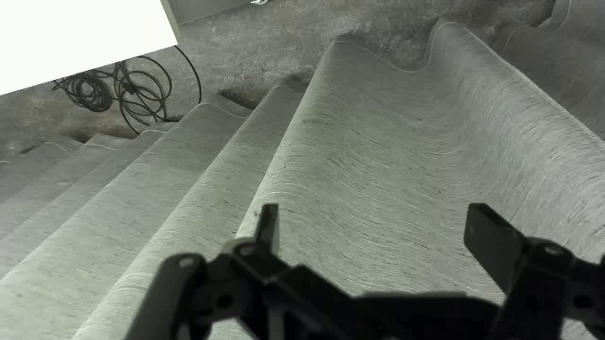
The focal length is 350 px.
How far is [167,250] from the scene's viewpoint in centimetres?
57.4

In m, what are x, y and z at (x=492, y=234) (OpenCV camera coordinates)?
(0.074, 0.025, 0.137)

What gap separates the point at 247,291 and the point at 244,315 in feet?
0.034

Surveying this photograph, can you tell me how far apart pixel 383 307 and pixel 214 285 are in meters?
0.053

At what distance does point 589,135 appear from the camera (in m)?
0.398

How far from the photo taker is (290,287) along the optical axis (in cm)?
9.0

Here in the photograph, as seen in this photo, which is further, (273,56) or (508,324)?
(273,56)

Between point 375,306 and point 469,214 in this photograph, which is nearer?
point 375,306

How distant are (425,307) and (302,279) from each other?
33mm

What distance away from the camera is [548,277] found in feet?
0.308

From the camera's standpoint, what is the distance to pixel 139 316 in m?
0.087

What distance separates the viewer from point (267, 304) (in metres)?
0.099

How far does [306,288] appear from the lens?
90mm

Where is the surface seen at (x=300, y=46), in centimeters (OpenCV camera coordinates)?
(-1.2, -54.8, 152.2)

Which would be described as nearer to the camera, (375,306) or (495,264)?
(375,306)

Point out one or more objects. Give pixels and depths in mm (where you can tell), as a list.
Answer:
- curtain (368,141)
- floor (265,47): 1563 mm

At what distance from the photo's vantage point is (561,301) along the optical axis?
0.085m

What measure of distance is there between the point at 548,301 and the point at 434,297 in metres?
0.026
